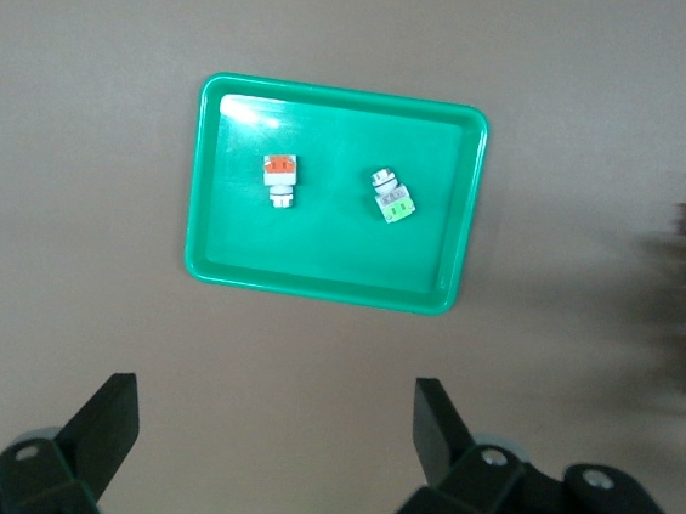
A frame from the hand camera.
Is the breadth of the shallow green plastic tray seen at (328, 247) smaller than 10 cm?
no
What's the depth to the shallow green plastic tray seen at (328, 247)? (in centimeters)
59.7 cm
